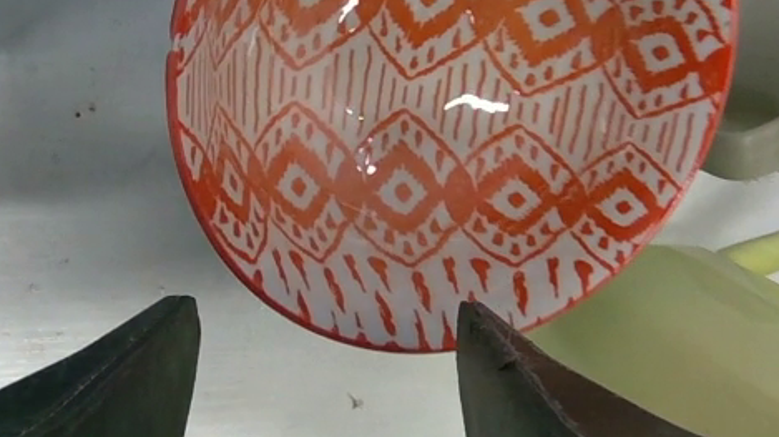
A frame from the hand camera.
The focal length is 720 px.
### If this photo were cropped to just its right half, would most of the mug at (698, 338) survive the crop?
yes

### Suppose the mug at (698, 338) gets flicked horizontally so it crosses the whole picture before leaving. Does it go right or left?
left

